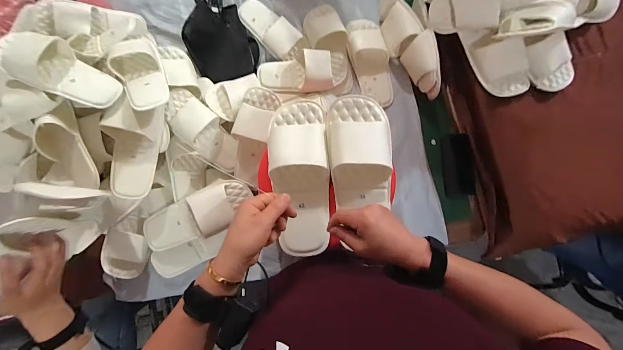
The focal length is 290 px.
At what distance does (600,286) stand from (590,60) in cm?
72.8

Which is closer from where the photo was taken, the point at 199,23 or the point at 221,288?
the point at 221,288

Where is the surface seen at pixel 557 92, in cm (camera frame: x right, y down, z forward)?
(55.9, -18.7, 69.5)

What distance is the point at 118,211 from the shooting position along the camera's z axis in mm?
695

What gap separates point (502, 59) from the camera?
2.298 feet

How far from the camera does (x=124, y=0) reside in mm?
836

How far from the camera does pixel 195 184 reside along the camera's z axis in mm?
729

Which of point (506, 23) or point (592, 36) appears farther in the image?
point (592, 36)

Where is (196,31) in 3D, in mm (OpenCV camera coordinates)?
(-310, -385, 788)

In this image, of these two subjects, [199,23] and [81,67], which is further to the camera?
[199,23]

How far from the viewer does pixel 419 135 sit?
0.796 meters

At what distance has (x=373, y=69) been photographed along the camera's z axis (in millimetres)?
804

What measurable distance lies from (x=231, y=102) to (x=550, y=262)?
1438 millimetres

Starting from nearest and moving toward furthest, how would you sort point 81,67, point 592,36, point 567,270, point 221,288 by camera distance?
point 221,288 → point 81,67 → point 592,36 → point 567,270

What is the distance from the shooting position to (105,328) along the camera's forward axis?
0.811 meters

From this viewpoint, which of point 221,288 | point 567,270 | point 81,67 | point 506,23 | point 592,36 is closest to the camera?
point 221,288

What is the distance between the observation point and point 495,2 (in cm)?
63.2

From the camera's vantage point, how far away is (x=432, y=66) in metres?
0.722

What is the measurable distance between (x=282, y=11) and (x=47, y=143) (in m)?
0.674

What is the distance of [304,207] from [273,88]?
396mm

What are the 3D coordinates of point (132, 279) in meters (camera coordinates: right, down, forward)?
(-0.462, 0.269, 0.736)

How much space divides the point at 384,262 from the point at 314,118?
0.899 feet

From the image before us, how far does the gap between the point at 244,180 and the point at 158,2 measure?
0.590m
